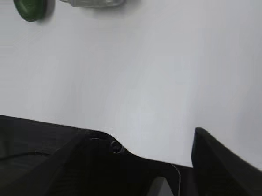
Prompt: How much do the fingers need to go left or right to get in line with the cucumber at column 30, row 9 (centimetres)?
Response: Just about 15.3 cm left.

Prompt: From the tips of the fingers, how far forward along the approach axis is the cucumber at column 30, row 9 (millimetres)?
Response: 244 mm ahead.

